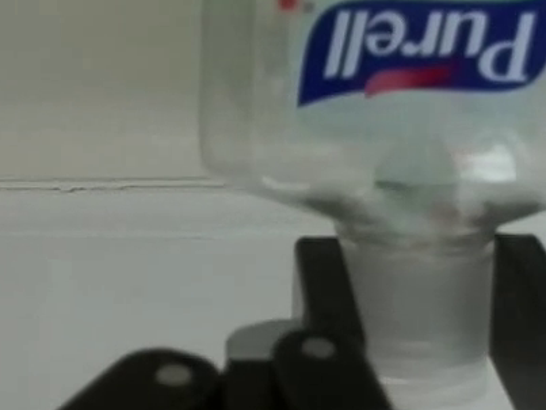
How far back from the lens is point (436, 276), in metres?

0.147 m

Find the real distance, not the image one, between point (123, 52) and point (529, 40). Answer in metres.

0.152 m

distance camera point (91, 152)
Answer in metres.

0.266 m

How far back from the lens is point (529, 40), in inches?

5.1 in

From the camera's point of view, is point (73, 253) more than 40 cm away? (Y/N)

N

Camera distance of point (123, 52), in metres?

0.260 m

